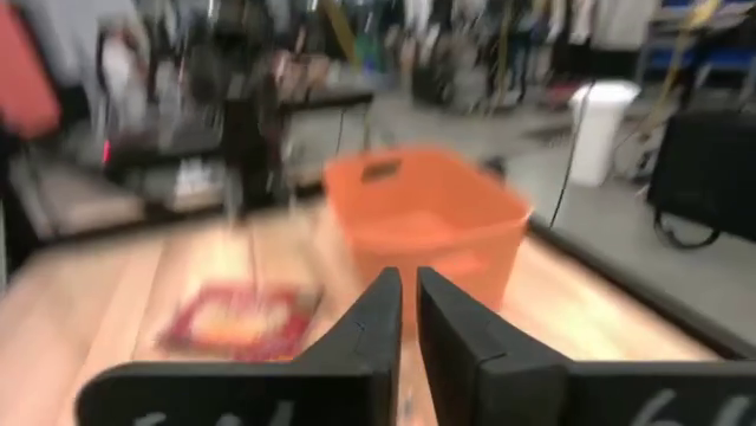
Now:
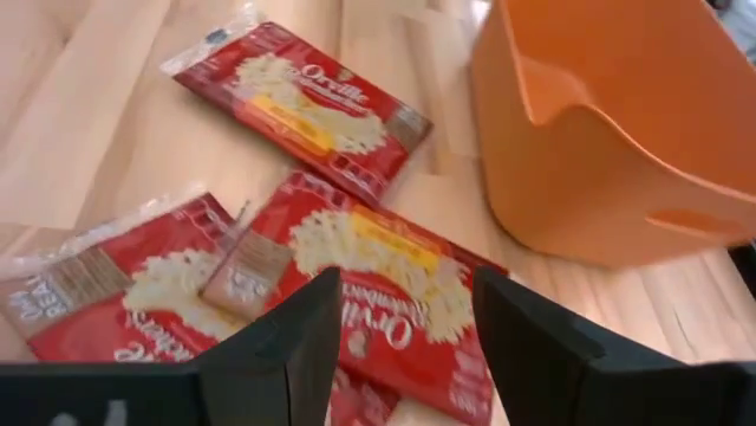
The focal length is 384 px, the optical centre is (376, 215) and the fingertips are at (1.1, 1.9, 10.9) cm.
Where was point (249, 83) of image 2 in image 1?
[198, 323]
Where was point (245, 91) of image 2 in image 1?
[196, 328]
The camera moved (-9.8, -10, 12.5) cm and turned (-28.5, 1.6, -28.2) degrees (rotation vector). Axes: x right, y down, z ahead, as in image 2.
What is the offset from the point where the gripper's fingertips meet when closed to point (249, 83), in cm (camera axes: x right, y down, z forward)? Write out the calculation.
Match in image 1: (198, 323)
Lens distortion: small
With the camera's turn undone = (198, 323) rotated by (28.5, -1.6, 28.2) degrees = (194, 29)
Parallax in x = 194 - 249 = -55 px
Pixels from centre = 194 - 376 = -182 px
Depth = (focal length * move right - pixels from centre * move ahead) / parallax = (384 * (-9.8) - (-182) * 12.5) / (-55) = (-3763.2 - (-2275)) / (-55) = -1488.2 / (-55) = 27.1 cm
Right of the camera = (x - centre x) * depth / focal length = (249 - 376) * 27.1 / 384 = -9.0 cm
Down from the camera = (y - centre y) * depth / focal length = (83 - 215) * 27.1 / 384 = -9.3 cm
From the fingertips = (right, down, depth) - fingertips = (-9.0, -9.3, 27.1) - (1.1, 1.9, 10.9) = (-10.1, -11.2, 16.2) cm
Between the fingers? no
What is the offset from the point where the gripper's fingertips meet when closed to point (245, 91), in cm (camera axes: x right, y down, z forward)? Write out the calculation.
Match in image 1: (196, 328)
Lens distortion: small
With the camera's turn undone = (196, 328) rotated by (28.5, -1.6, 28.2) degrees = (190, 33)
Parallax in y = 33 - 91 = -58 px
Pixels from centre = 33 - 215 = -182 px
Depth = (focal length * move down - pixels from centre * move ahead) / parallax = (384 * (-10) - (-182) * 12.5) / (-58) = (-3840 - (-2275)) / (-58) = -1565 / (-58) = 27.0 cm
Right of the camera = (x - centre x) * depth / focal length = (245 - 376) * 27.0 / 384 = -9.2 cm
Down from the camera = (y - centre y) * depth / focal length = (91 - 215) * 27.0 / 384 = -8.7 cm
From the fingertips = (right, down, depth) - fingertips = (-9.2, -8.7, 27.0) - (1.1, 1.9, 10.9) = (-10.3, -10.6, 16.1) cm
Between the fingers? no
